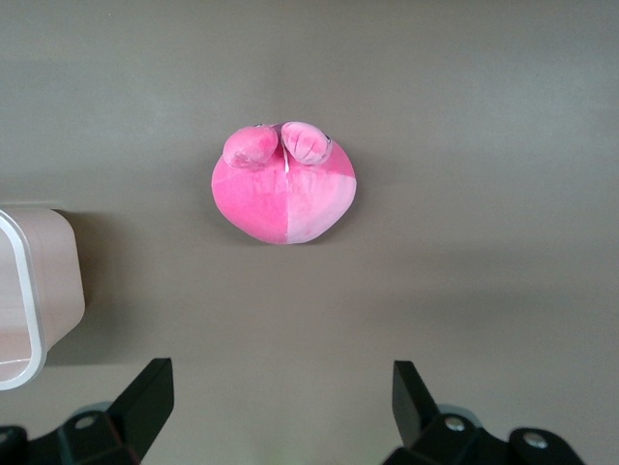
**Does the round pink plush toy at pixel [284, 183] surpass 30 cm in width? Format: JSON**
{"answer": false}

